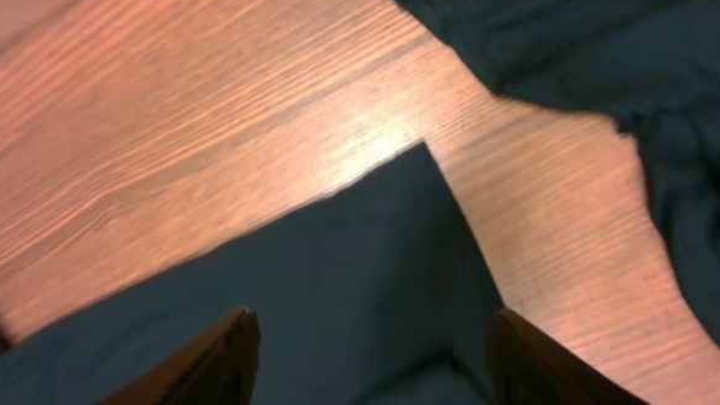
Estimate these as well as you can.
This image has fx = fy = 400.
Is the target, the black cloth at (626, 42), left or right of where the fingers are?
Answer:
Right, no doubt.
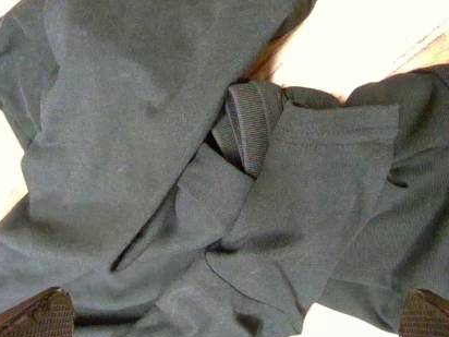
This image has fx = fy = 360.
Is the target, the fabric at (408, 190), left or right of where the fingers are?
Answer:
Right, no doubt.
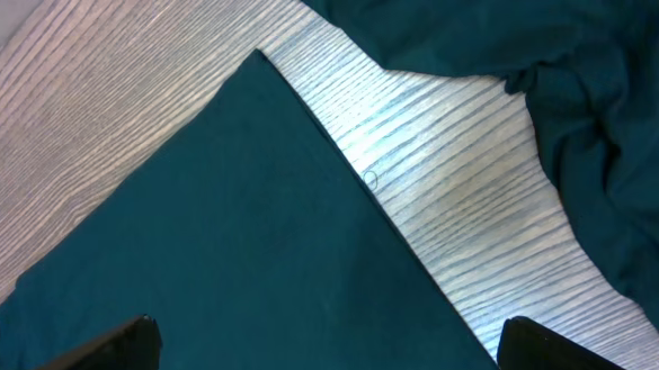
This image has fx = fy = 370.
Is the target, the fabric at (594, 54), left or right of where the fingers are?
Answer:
Right, no doubt.
